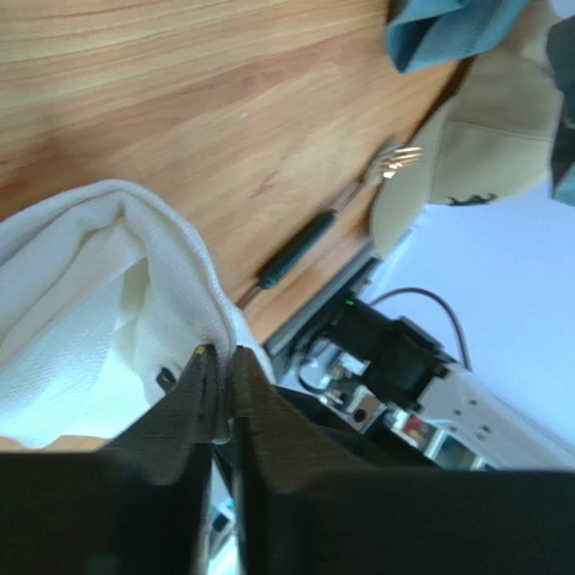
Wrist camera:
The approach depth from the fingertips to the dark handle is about 150 millimetres.
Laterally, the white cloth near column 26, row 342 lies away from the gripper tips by 54 millimetres to the left.
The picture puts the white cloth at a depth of 141 millimetres.
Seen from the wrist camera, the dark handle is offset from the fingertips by 35 millimetres to the right.
